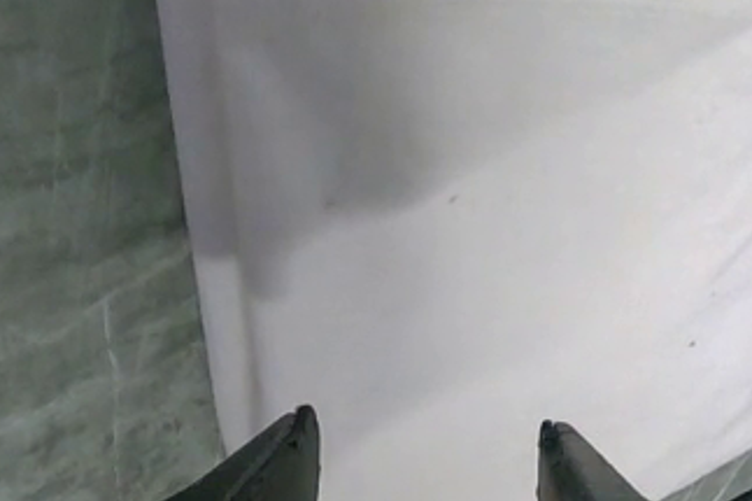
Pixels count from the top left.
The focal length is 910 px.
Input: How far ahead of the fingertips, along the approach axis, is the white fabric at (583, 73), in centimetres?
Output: 10.0 centimetres.
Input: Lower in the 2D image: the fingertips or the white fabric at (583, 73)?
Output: The fingertips.
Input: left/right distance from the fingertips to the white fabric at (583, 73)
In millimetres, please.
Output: Right 33 millimetres.
